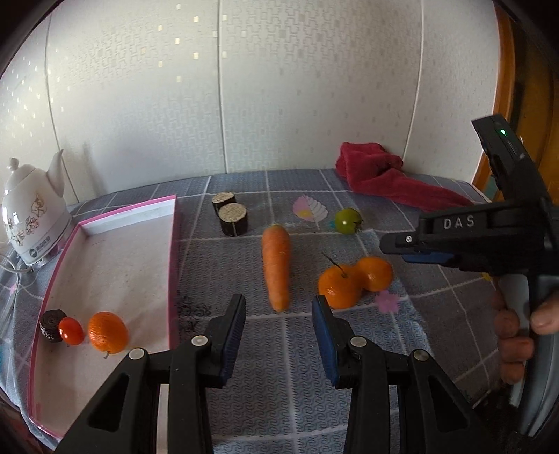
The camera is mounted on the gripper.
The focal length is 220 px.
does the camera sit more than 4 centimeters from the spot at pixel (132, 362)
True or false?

true

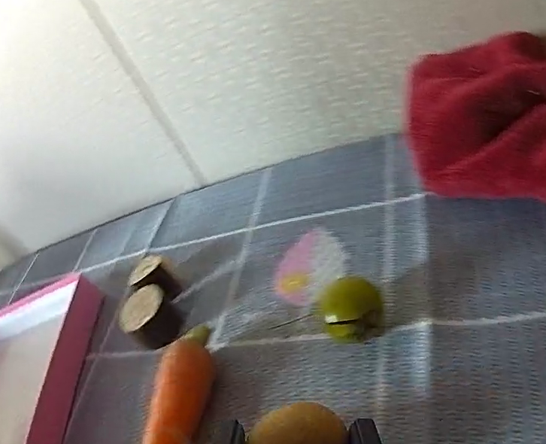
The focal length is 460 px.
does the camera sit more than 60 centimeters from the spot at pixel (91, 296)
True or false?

false

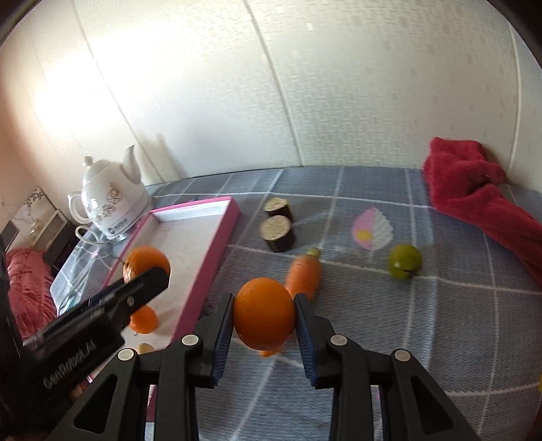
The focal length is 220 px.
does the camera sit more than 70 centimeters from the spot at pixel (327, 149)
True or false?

false

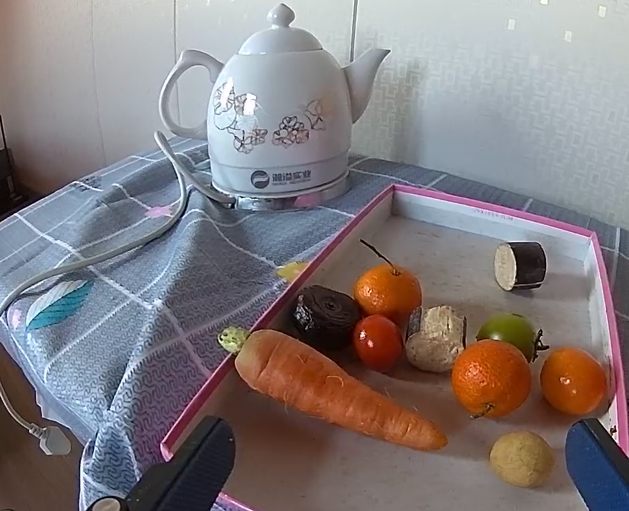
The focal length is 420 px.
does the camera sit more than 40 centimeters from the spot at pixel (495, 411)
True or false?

false

